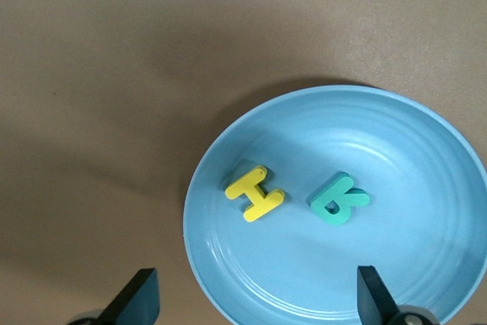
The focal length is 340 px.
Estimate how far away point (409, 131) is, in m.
0.21
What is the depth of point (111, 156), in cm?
23.4
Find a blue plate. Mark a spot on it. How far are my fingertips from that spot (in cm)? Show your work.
Where the fingertips would meet: pixel (258, 271), depth ≈ 16.4 cm
Blue plate: pixel (277, 273), depth ≈ 24.8 cm
Forward = object depth - fingertip depth = 24.8 - 16.4 = 8.4 cm
Right of the fingertips ≈ 0.9 cm
Down from the fingertips ≈ 3.2 cm
Straight-line distance = √(forward² + right² + down²) = √(8.4² + 0.9² + 3.2²) = 9.0 cm
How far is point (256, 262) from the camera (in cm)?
24.6
